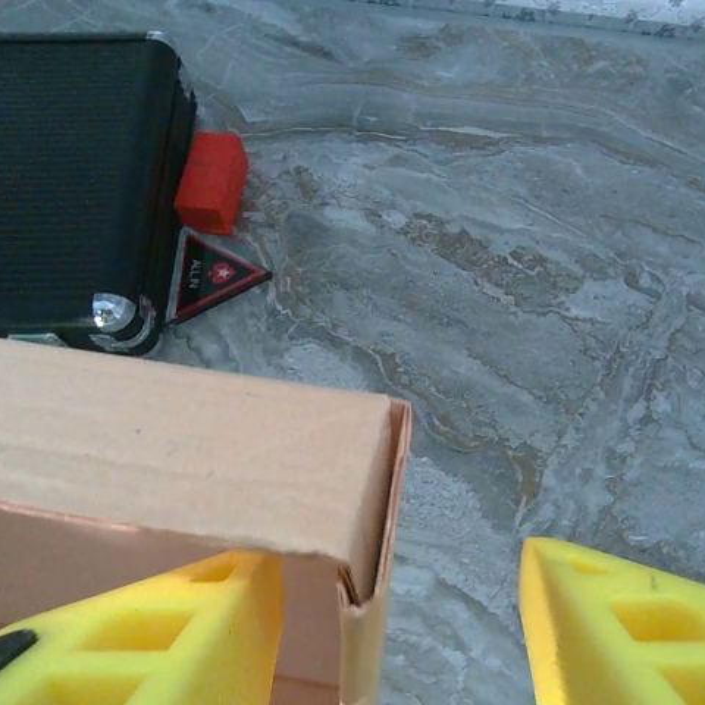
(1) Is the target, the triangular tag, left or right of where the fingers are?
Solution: Left
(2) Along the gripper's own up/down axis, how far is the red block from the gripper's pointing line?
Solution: Up by 0.7 in
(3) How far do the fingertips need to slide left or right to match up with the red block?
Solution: Left by 4.6 in
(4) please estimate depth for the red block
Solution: Approximately 14.2 in
